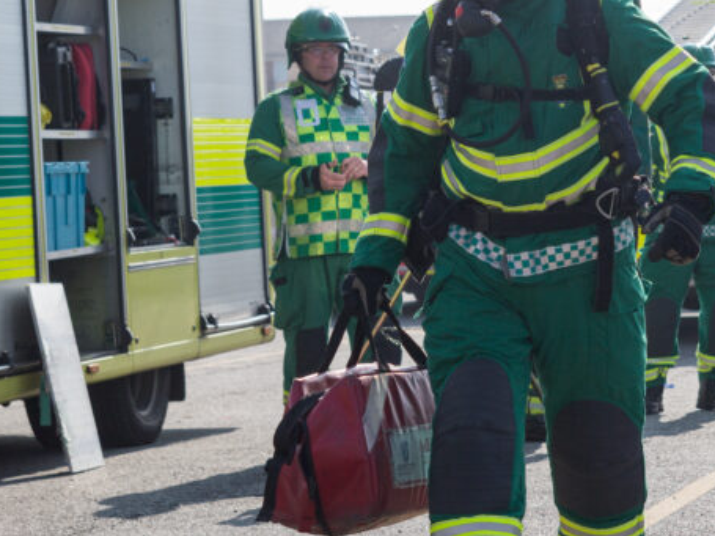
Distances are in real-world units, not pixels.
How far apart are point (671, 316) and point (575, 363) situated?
605 centimetres

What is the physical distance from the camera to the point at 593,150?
18.0 feet

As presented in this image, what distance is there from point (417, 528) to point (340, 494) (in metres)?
2.20

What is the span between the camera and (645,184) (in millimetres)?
5494

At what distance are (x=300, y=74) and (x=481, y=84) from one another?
4.45 metres

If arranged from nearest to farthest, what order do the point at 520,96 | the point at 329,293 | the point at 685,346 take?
the point at 520,96 < the point at 329,293 < the point at 685,346

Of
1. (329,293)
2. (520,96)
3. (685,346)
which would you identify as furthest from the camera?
(685,346)

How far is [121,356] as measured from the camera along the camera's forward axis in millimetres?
10532

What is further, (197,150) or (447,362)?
(197,150)

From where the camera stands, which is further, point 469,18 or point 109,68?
point 109,68

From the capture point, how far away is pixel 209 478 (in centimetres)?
944

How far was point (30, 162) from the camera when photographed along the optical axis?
983 centimetres

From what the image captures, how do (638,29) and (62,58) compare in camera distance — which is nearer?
(638,29)

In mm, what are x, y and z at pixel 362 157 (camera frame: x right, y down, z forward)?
(21, -486, 9896)

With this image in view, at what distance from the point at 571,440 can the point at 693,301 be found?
13.1 m

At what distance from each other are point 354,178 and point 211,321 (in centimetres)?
198

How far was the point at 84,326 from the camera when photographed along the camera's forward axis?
10731 millimetres

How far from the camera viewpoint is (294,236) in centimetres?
974

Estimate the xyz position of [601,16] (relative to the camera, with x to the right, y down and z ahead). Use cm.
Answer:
(61, -63, 553)

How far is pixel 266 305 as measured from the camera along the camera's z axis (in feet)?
39.3

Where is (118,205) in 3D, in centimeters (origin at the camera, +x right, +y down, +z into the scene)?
(-112, -30, 1053)

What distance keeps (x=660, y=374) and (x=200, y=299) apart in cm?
235

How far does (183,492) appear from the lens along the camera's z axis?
8970mm
